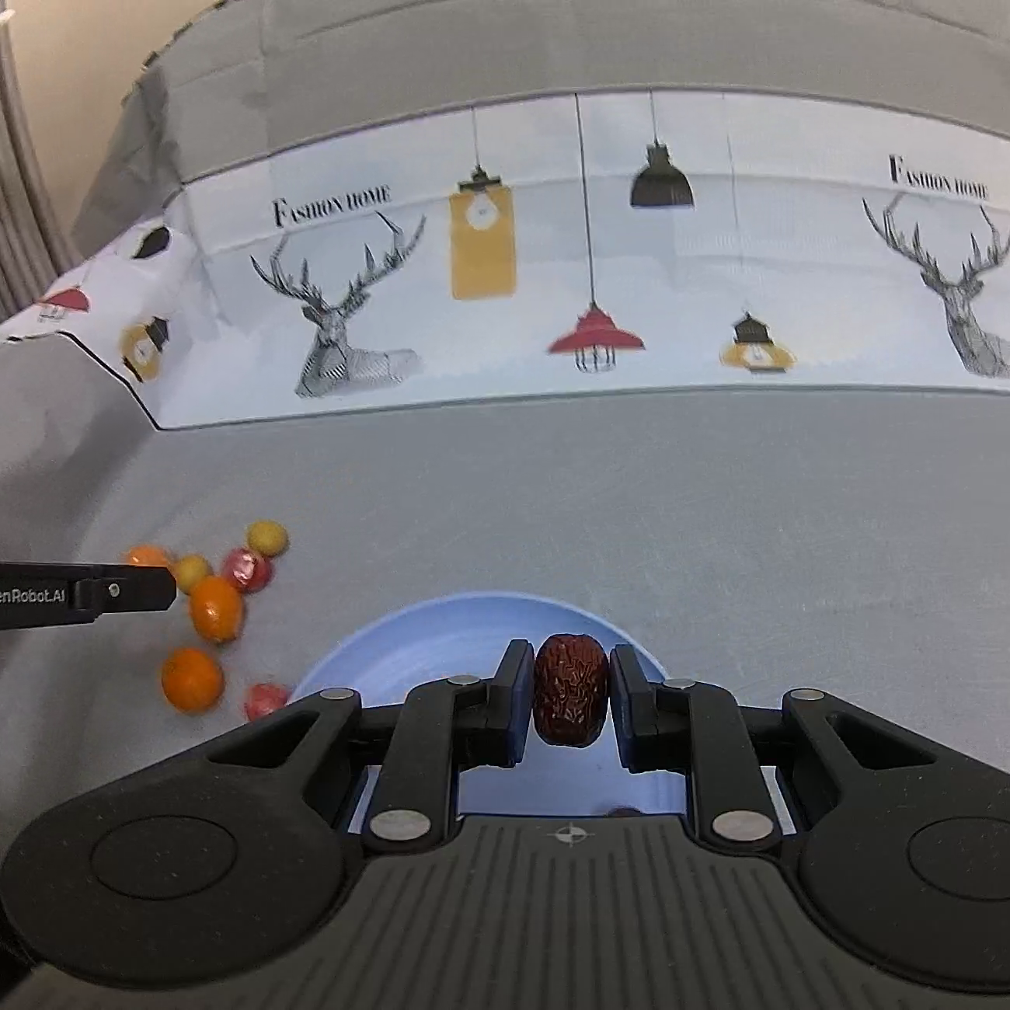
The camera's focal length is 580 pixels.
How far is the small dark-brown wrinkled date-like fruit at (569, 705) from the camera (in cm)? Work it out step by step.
Physical size ≈ 2.7 cm
Edges: (568, 745), (573, 635)
Size in the image = √((573 − 568)² + (745 − 635)²) = 110 px
Distance = focal length × physical size ÷ size in the image = 580 × 2.7 ÷ 110 = 14.2 cm
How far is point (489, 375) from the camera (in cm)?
47.3
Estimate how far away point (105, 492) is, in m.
0.394
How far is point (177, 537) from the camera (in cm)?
37.3
